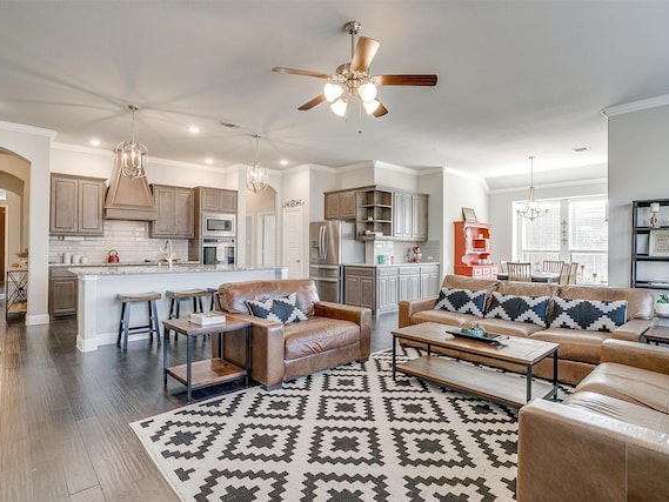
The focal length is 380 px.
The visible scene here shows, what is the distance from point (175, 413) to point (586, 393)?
2711 mm

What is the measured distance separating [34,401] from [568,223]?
954 cm

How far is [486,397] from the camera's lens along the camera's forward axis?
2.84 meters

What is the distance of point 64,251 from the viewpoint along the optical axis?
22.7 feet

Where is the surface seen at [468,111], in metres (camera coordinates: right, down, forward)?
(1.75, -1.82, 4.84)

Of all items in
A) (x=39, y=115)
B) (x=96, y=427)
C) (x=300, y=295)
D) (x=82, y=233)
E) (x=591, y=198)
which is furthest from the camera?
(x=591, y=198)

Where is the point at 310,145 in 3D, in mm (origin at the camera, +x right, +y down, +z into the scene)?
(-406, -1849, 6590)

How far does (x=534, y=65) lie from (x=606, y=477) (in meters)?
3.58

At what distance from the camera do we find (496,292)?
4.46m

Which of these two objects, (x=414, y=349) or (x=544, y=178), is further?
(x=544, y=178)

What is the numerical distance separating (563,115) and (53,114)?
6845 millimetres

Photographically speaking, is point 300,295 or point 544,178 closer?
point 300,295

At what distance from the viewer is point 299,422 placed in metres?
2.65

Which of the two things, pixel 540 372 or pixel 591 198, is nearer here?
pixel 540 372

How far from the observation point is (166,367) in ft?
11.0

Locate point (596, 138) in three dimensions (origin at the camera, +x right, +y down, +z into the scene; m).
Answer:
(4.20, -1.81, 5.89)

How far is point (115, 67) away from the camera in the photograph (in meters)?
3.79

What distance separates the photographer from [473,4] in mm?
2672

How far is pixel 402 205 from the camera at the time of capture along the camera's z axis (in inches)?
309

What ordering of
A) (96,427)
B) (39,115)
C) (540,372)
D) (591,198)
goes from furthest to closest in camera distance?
(591,198) → (39,115) → (540,372) → (96,427)

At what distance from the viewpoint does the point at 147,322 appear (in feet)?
17.0

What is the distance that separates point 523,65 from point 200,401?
13.8 ft

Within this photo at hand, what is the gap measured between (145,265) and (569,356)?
7001 millimetres
